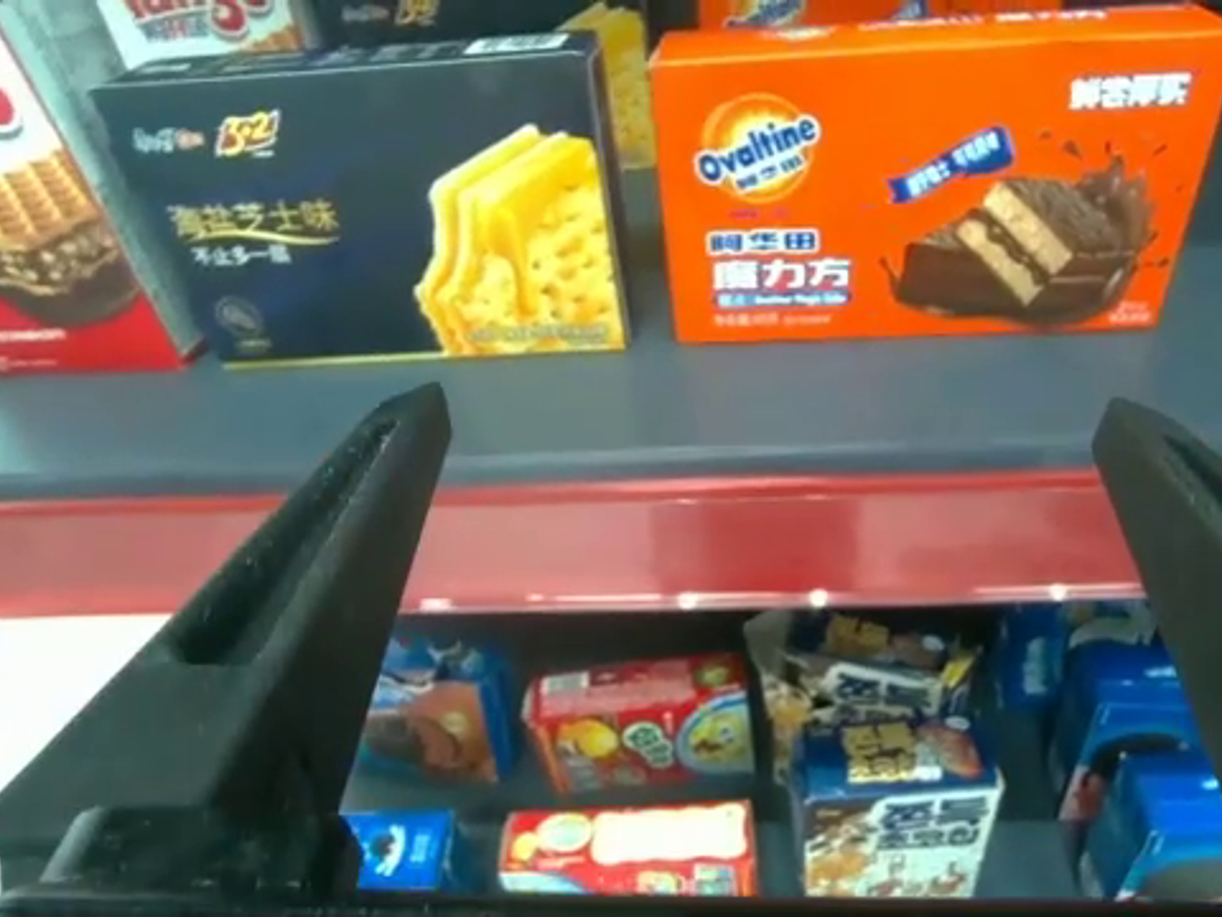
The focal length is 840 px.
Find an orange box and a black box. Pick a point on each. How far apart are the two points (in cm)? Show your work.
Orange box: at (948, 166), depth: about 26.8 cm
Black box: at (362, 207), depth: about 28.1 cm
Difference in the image plane: about 19.4 cm
Depth difference = 28.1 - 26.8 = 1.3 cm
Straight-line distance = sqrt(difference in the image plane^2 + depth difference^2) = sqrt(19.4^2 + 1.3^2) = 19.4 cm
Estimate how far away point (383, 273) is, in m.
0.297
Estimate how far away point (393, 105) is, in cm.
26.0
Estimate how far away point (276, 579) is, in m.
0.090
